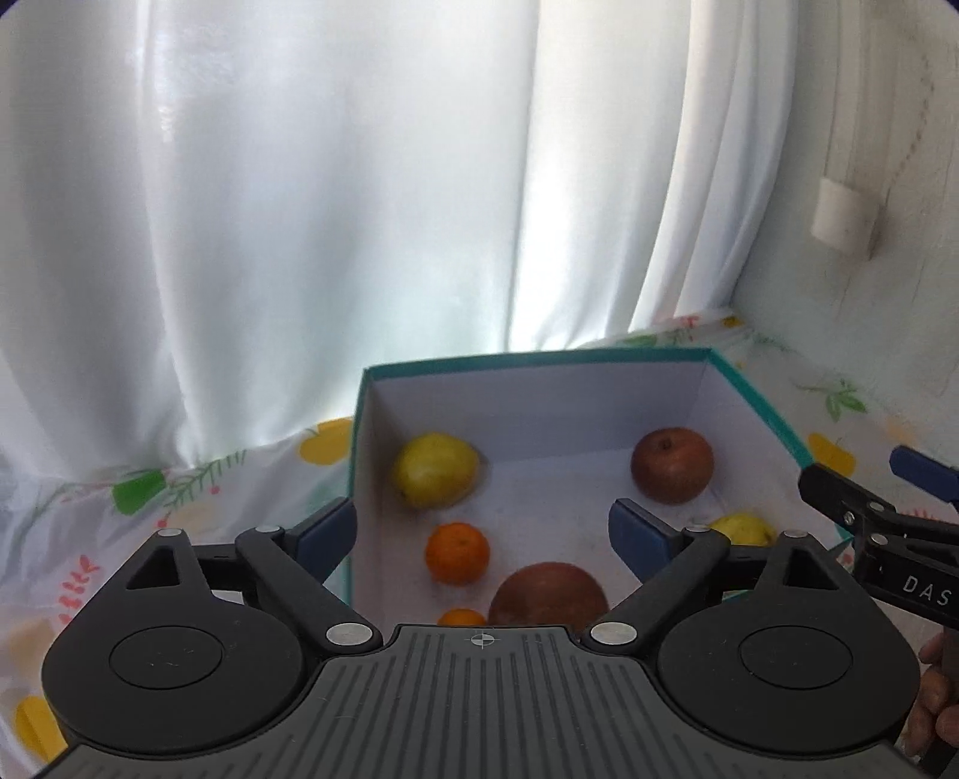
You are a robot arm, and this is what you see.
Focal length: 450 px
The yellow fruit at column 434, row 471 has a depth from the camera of 31.0 cm.
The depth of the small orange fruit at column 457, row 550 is 27.4 cm.
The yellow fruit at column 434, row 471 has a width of 6.2 cm.
